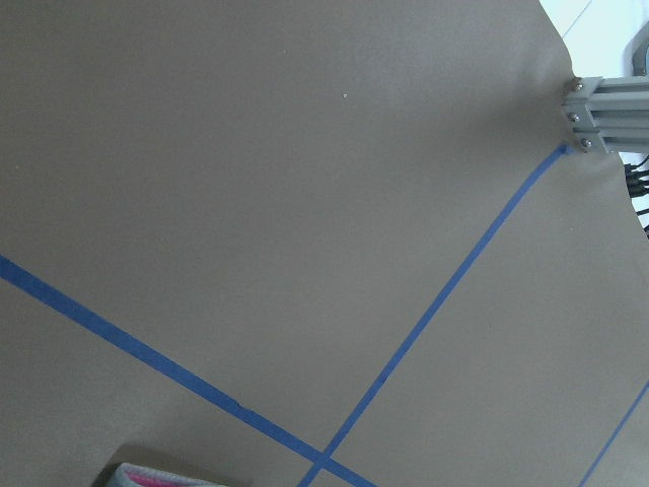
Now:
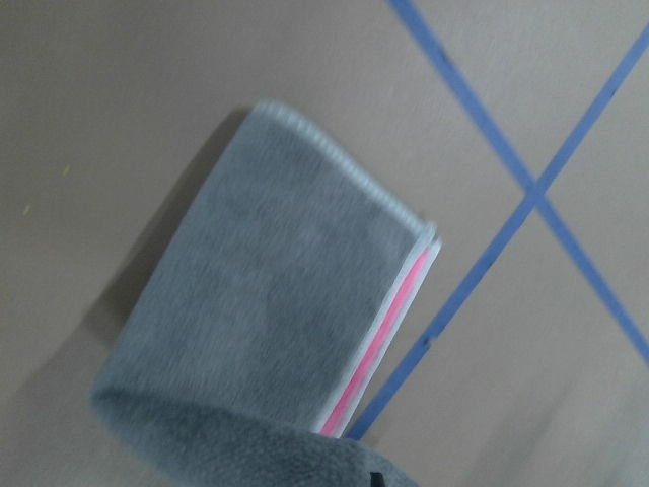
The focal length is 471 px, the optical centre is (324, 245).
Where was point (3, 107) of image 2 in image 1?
out of view
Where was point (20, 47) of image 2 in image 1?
out of view
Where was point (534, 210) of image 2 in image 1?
[323, 468]
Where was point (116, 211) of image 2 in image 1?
out of view
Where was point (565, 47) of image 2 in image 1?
[343, 363]
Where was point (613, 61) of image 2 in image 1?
[385, 358]
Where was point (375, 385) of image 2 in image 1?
out of view
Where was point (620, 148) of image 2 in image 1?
[394, 409]
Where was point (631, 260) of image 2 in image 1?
[408, 474]
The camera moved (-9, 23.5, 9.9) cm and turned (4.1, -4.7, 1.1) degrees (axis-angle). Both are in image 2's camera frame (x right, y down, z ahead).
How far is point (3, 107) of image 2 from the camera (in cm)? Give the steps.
Same point in image 1: out of view, so can't triangulate
Depth by eye ≈ 17.2 cm
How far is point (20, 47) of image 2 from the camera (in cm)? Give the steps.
Same point in image 1: out of view, so can't triangulate
Depth by eye ≈ 17.1 cm
